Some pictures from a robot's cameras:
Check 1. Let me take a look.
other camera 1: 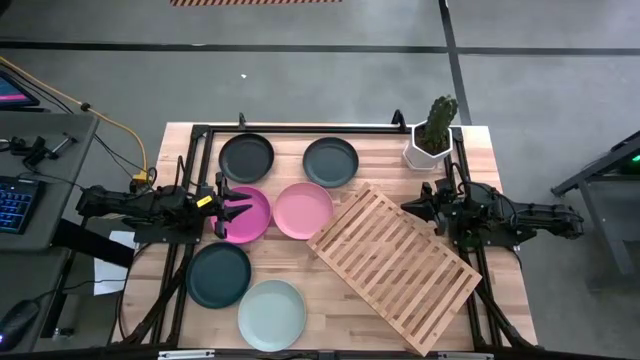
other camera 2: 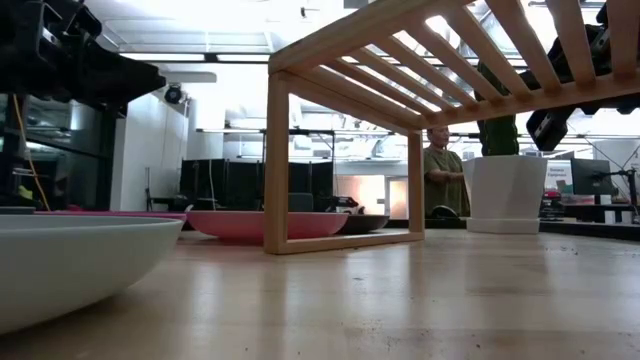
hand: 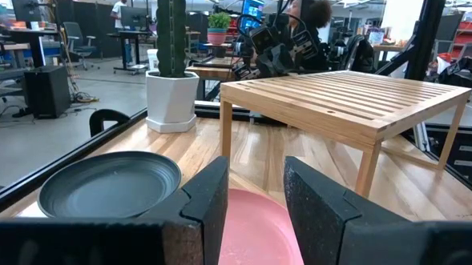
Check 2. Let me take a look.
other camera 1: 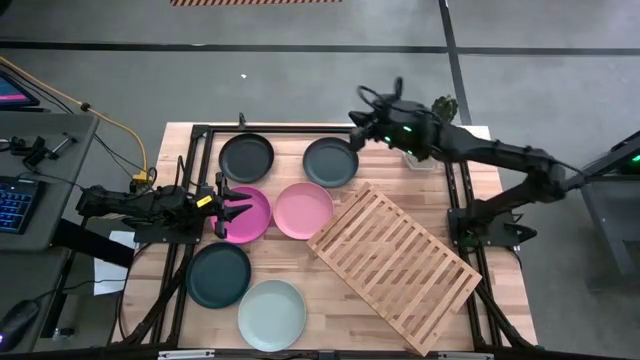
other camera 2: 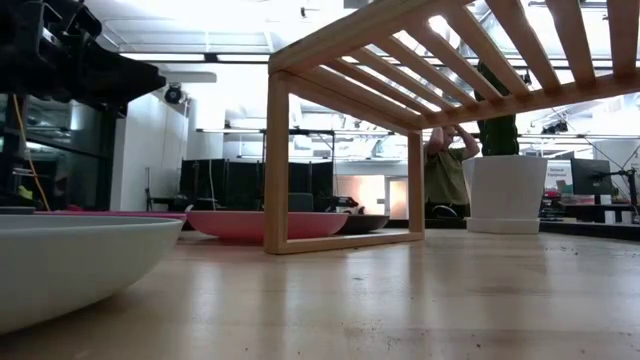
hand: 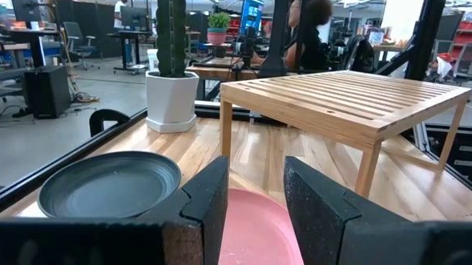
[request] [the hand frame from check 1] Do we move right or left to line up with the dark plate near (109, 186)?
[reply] Left.
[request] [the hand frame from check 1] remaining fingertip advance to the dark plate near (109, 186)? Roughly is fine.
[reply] 0.27 meters.
